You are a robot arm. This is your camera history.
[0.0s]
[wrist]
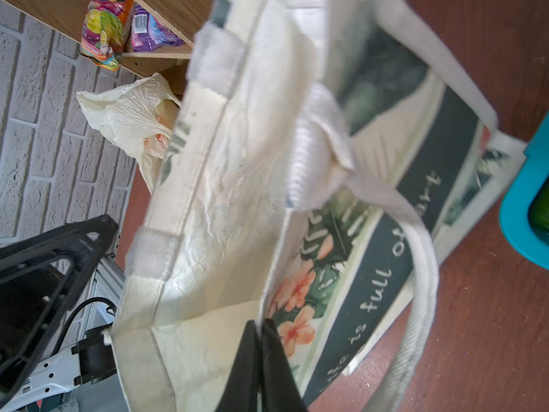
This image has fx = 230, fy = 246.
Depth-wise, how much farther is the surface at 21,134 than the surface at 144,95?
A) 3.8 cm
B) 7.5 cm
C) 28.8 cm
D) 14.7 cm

B

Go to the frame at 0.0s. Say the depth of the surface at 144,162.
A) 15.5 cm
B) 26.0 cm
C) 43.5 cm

C

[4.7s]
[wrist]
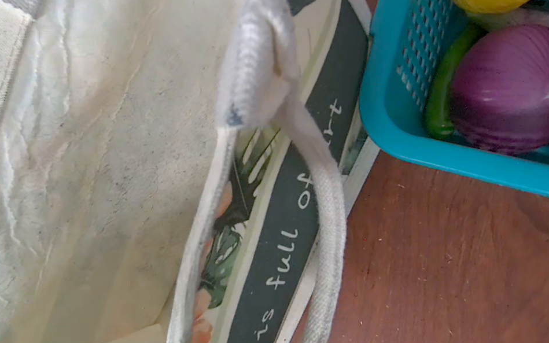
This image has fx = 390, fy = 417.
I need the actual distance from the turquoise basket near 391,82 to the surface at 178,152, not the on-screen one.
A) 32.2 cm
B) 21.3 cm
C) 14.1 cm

C

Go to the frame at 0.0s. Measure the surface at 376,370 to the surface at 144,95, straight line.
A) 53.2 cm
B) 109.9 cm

A

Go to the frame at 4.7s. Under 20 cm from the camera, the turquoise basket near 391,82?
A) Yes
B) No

B

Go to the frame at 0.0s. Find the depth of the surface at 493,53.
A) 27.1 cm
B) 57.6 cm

A

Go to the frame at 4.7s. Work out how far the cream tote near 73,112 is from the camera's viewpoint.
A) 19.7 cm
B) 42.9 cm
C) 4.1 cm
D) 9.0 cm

A

